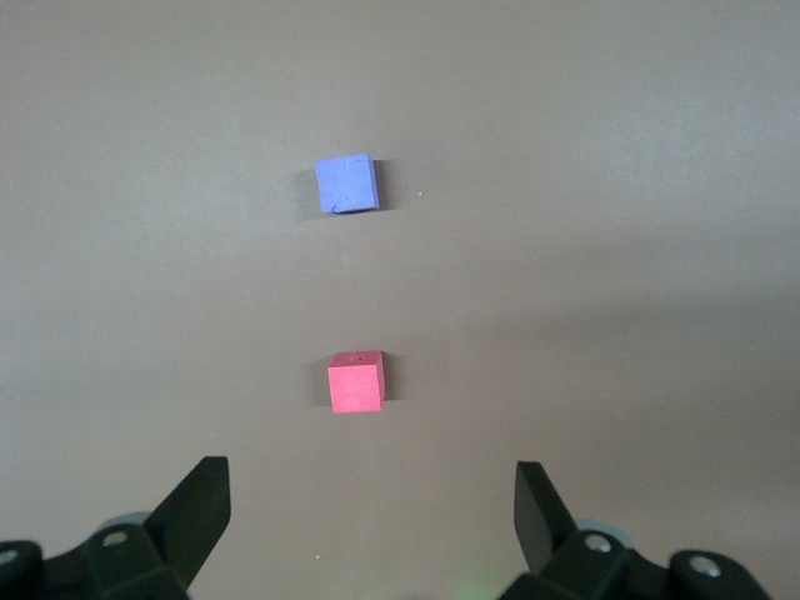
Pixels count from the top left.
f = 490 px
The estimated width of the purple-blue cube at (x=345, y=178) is six centimetres.
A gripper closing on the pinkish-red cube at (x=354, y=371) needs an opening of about six centimetres.
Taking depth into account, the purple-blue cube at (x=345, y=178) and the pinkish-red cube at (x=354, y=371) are twenty-three centimetres apart.
